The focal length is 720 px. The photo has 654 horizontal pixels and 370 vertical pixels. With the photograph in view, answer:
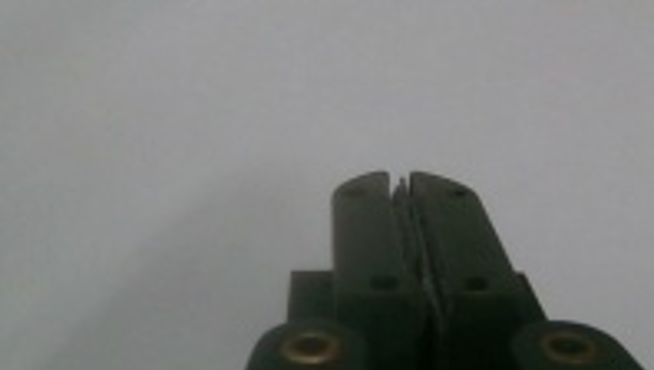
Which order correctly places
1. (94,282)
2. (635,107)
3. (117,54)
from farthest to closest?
(635,107)
(117,54)
(94,282)

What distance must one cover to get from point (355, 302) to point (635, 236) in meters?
0.102

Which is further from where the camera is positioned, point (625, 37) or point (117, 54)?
point (625, 37)

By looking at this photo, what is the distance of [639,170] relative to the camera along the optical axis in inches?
6.56

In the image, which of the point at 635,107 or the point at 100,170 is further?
the point at 635,107

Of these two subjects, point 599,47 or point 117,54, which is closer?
point 117,54

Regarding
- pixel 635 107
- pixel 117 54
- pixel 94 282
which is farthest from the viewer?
pixel 635 107

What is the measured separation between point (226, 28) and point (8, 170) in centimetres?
5.6

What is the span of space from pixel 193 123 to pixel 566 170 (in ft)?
0.271

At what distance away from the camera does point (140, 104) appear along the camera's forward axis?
0.460ft

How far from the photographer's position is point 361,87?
15.8 centimetres

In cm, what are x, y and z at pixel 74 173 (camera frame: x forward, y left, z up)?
(12.9, 4.5, 0.2)

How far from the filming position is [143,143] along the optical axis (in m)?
0.136

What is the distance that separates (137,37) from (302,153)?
0.139 ft

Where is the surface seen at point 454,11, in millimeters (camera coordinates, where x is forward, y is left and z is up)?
(179, -32, 43)

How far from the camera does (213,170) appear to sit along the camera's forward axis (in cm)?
13.7

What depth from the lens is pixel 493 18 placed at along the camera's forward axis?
182 mm

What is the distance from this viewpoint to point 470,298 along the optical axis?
75mm

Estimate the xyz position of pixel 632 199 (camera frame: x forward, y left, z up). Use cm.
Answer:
(16.1, -6.9, -0.3)

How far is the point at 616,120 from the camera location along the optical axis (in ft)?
0.570

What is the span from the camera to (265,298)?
0.410ft

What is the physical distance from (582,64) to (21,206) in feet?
0.445
